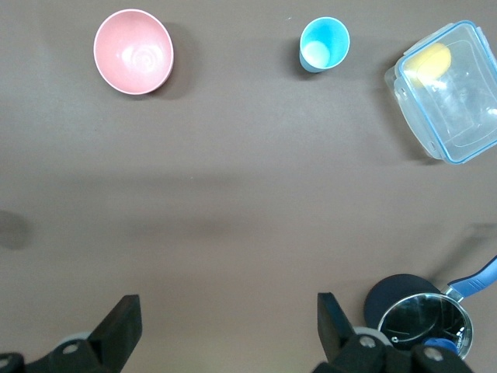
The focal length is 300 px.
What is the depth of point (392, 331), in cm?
58.7
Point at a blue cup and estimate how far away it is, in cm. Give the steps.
Pixel: (324, 39)
Endpoints: (324, 17), (324, 70)
Size in the image = 70 − 17 = 53 px
Actual size ≈ 8.6 cm
Depth = focal length × actual size ÷ size in the image = 300 × 8.6 ÷ 53 = 48.7 cm
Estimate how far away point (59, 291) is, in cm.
63.4
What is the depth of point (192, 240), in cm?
60.6
